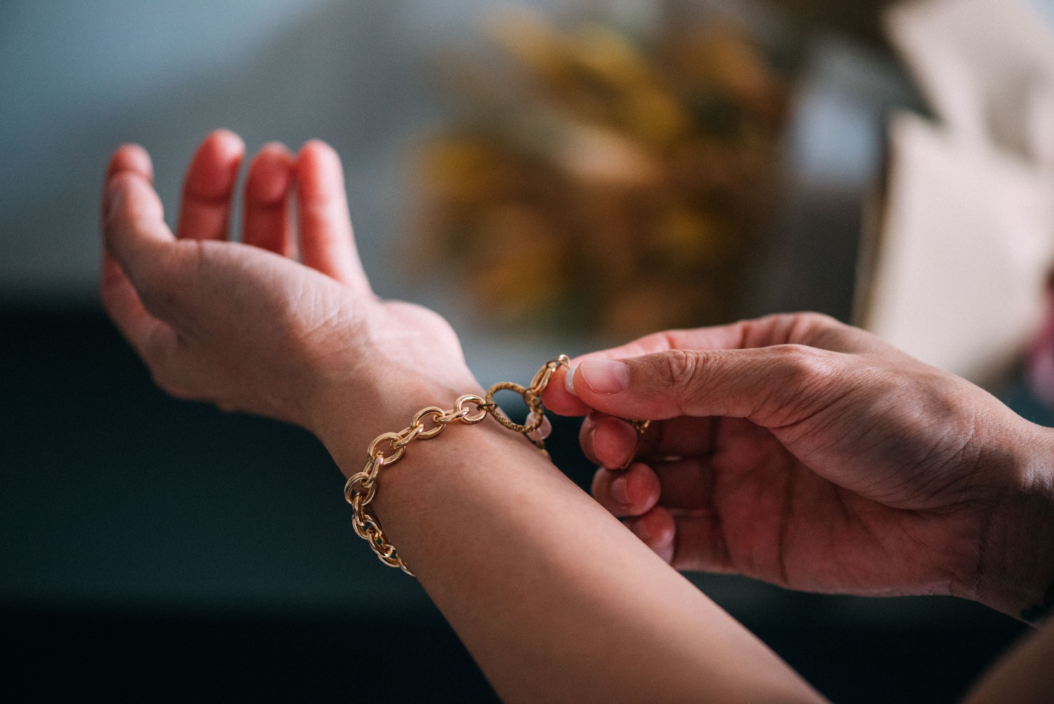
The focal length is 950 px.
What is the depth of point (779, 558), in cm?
35.7
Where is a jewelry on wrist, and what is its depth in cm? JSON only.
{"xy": [438, 422], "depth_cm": 31.6}
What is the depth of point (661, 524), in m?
0.362
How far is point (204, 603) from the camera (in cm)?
46.9
